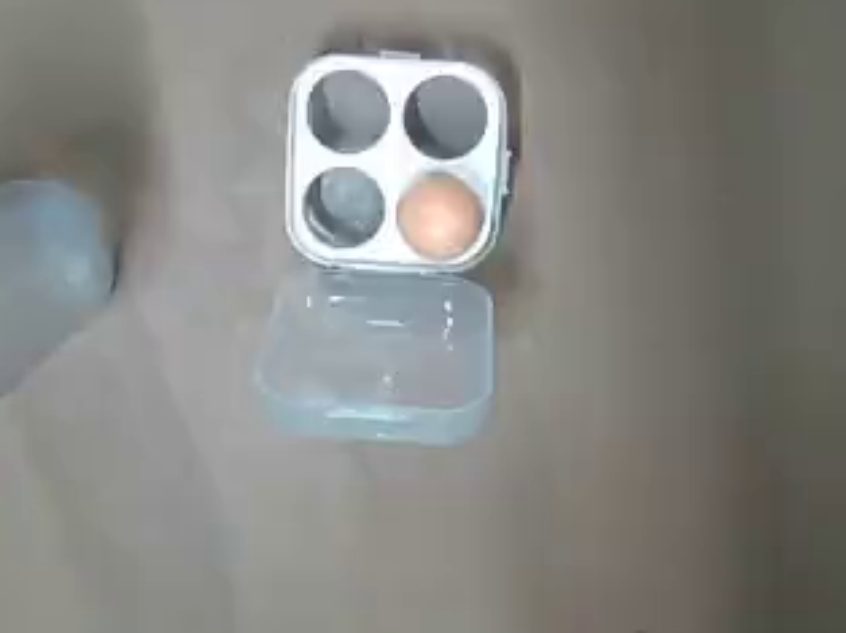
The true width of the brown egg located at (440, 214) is 4 centimetres.
